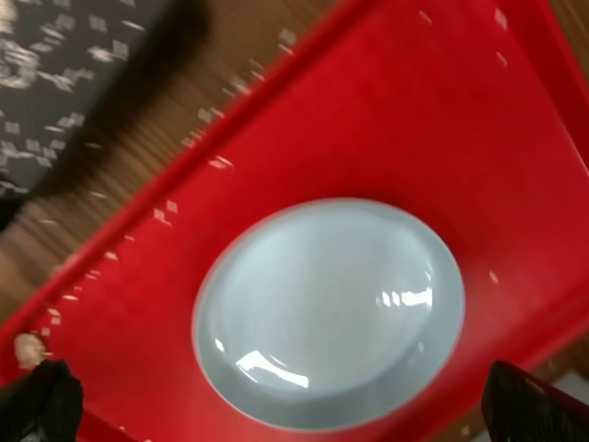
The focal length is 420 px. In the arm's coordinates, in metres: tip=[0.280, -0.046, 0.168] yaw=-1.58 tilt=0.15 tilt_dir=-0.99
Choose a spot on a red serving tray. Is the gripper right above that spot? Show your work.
Red serving tray: pixel (424, 114)
Going straight down, the gripper lands at: (244, 184)
Gap right in the image: about 0.111 m
Gap up in the image: about 0.042 m
Image right, in the arm's axes = (cos(yaw), sin(yaw)) = (cos(-1.58), sin(-1.58)) = (-0.009, -1.000)
Image up, in the arm's axes = (-sin(yaw), cos(yaw)) = (1.000, -0.009)
Move = gap right * image right + gap up * image up = 0.111 * (-0.009, -1.000) + 0.042 * (1.000, -0.009) = (0.041, -0.111) m
Goal = tip + move = (0.280, -0.046) + (0.041, -0.111) = (0.321, -0.157) m
Length of the move = sqrt(0.041^2 + (-0.111)^2) = 0.118 m
Lined up (within 0.02 m)? 0.118 >= 0.02, so no
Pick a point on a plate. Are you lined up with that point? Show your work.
Plate: pixel (328, 319)
Going straight down, the gripper lands at: (244, 184)
Gap right in the image: about 0.059 m
Gap up in the image: about -0.100 m
Image right, in the arm's axes = (cos(yaw), sin(yaw)) = (cos(-1.58), sin(-1.58)) = (-0.009, -1.000)
Image up, in the arm's axes = (-sin(yaw), cos(yaw)) = (1.000, -0.009)
Move = gap right * image right + gap up * image up = 0.059 * (-0.009, -1.000) + (-0.100) * (1.000, -0.009) = (-0.101, -0.058) m
Goal = tip + move = (0.280, -0.046) + (-0.101, -0.058) = (0.179, -0.104) m
Length of the move = sqrt((-0.101)^2 + (-0.058)^2) = 0.116 m
Lined up (within 0.02 m)? 0.116 >= 0.02, so no
